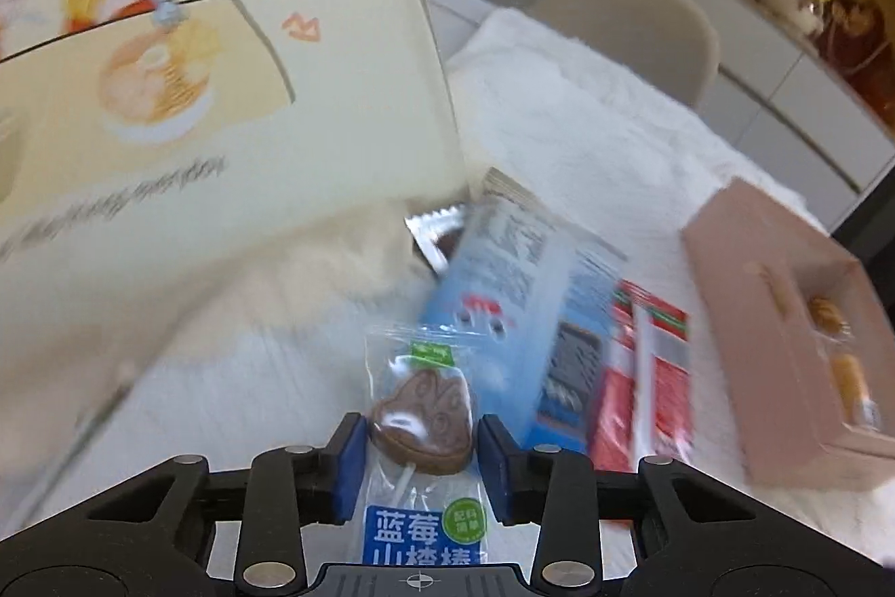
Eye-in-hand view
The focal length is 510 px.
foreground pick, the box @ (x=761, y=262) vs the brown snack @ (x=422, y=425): The brown snack.
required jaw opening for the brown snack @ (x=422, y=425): 27 millimeters.
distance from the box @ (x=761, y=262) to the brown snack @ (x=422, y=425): 263 millimeters.
